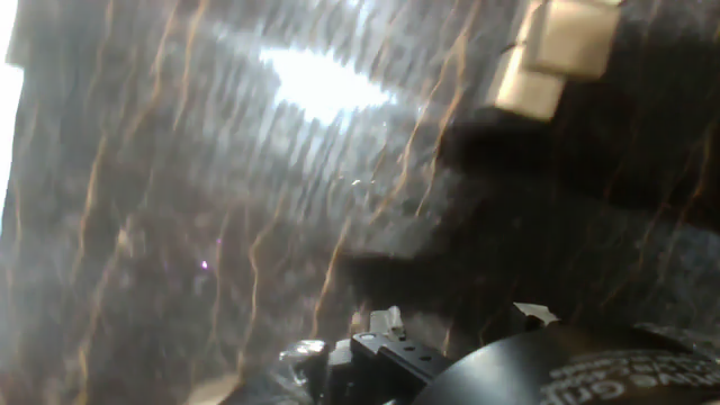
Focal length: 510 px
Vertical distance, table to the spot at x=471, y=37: 0.0 centimetres
